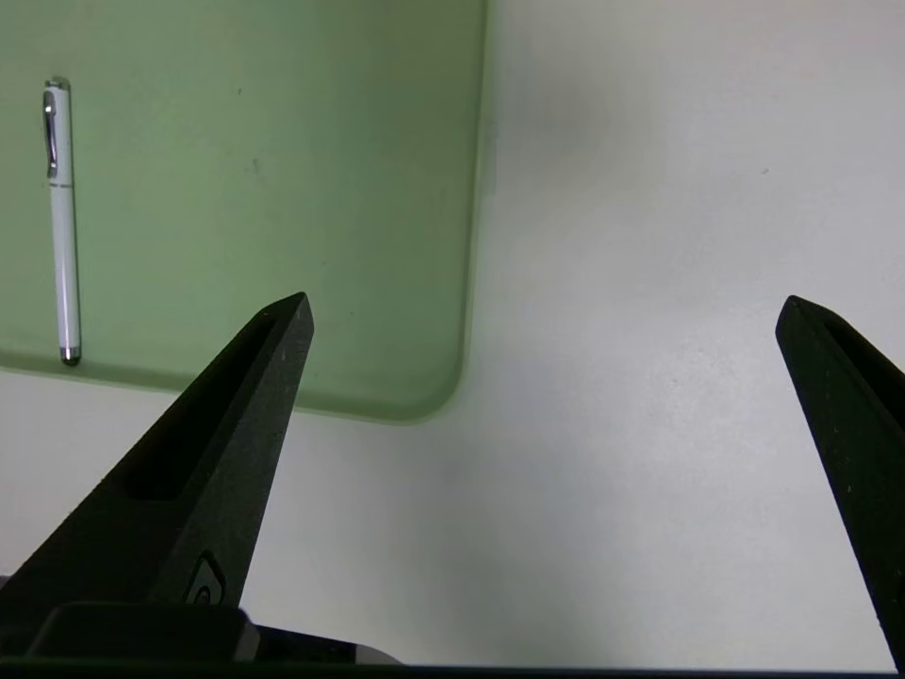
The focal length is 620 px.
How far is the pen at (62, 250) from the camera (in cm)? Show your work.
True size: about 13.9 cm
Opposite edges: (55, 77), (67, 364)
Size in pixels = sqrt((67 - 55)^2 + (364 - 77)^2) = 287 px
Depth = focal length * true size / size in pixels = 620 * 13.9 / 287 = 30.0 cm
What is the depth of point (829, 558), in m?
0.289
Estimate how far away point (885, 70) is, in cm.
25.0
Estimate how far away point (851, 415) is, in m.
0.102
